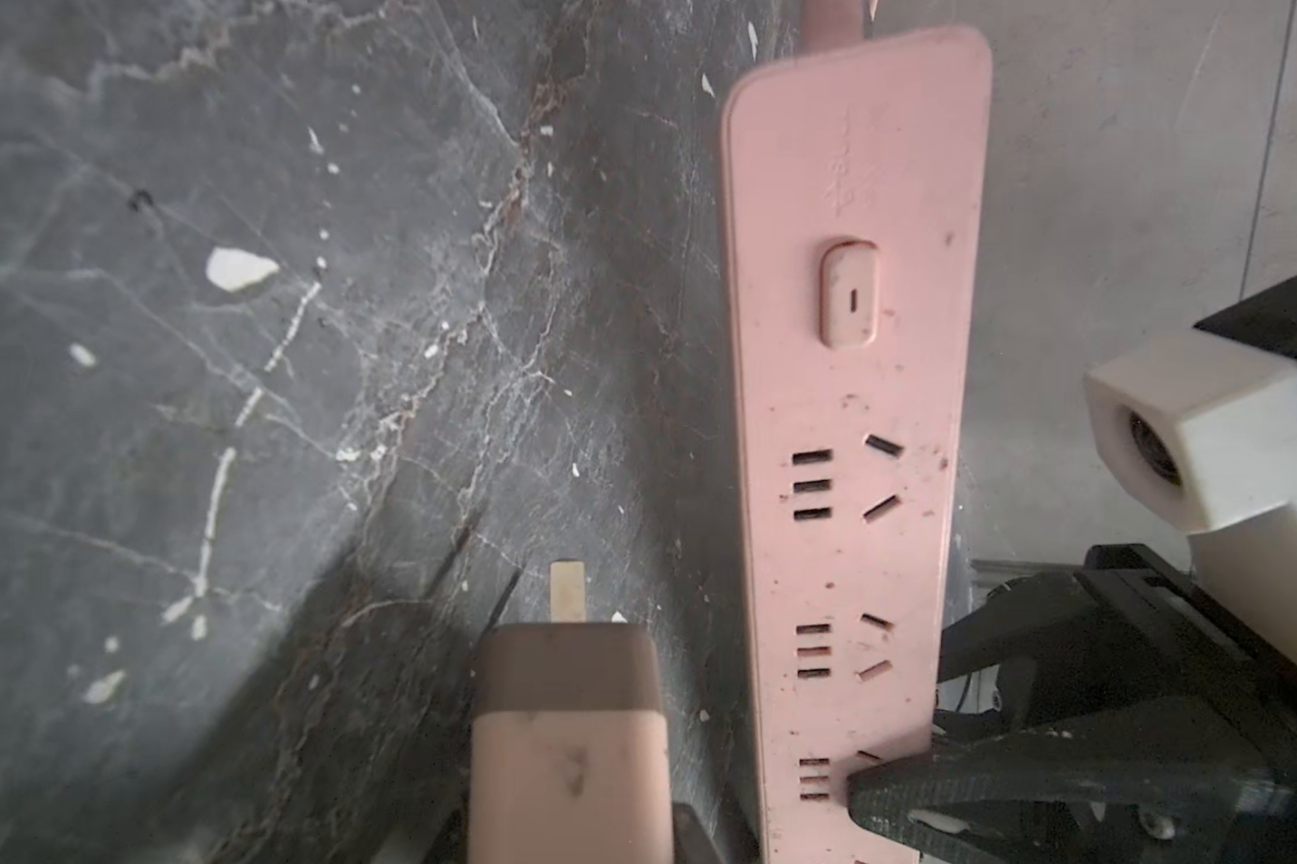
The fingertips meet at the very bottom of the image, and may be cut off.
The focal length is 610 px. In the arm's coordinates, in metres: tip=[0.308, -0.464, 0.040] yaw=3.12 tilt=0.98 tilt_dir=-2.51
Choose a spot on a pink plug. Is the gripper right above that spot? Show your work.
Pink plug: at (571, 834)
Where the gripper would land: (475, 808)
Offset right in the picture ≈ -0.017 m (measured parallel to the ground, though from here the point appears right of the landing spot)
Offset up in the picture ≈ 0.012 m (measured parallel to the ground, though from here the point appears below the landing spot)
Picture right, in the arm's axes = (cos(yaw), sin(yaw)) = (cos(3.12), sin(3.12)) = (-1.000, 0.022)
Picture up, in the arm's axes = (-sin(yaw), cos(yaw)) = (-0.022, -1.000)
Move = offset right × picture right + offset up × picture up = -0.017 × (-1.000, 0.022) + 0.012 × (-0.022, -1.000) = (0.017, -0.012) m
New position = tip + move = (0.308, -0.464) + (0.017, -0.012) = (0.325, -0.476) m
Length of the move = √(0.017² + (-0.012)²) = 0.021 m
Lined up (within 0.02 m)? 0.021 ≥ 0.02, so no
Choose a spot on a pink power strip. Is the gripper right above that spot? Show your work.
Pink power strip: at (852, 552)
Where the gripper would land: (475, 808)
Offset right in the picture ≈ 0.063 m
Offset up in the picture ≈ 0.043 m
Picture right, in the arm's axes = (cos(yaw), sin(yaw)) = (cos(3.12), sin(3.12)) = (-1.000, 0.022)
Picture up, in the arm's axes = (-sin(yaw), cos(yaw)) = (-0.022, -1.000)
Move = offset right × picture right + offset up × picture up = 0.063 × (-1.000, 0.022) + 0.043 × (-0.022, -1.000) = (-0.064, -0.042) m
New position = tip + move = (0.308, -0.464) + (-0.064, -0.042) = (0.244, -0.506) m
Length of the move = √((-0.064)² + (-0.042)²) = 0.077 m
Lined up (within 0.02 m)? 0.077 ≥ 0.02, so no
